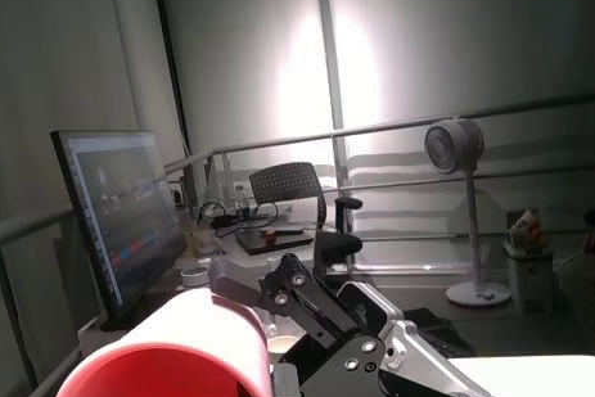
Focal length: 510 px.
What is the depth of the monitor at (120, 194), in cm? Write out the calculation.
Physical size ≈ 35.9 cm
Edge pixels: (101, 132), (148, 286)
Size in the image = sqrt((148 - 101)^2 + (286 - 132)^2) = 161 px
Distance from the camera = focal length * physical size / size in the image = 510 * 35.9 / 161 = 113.7 cm
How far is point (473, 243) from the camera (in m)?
2.511
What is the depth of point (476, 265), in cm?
257.6
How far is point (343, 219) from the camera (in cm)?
293.9
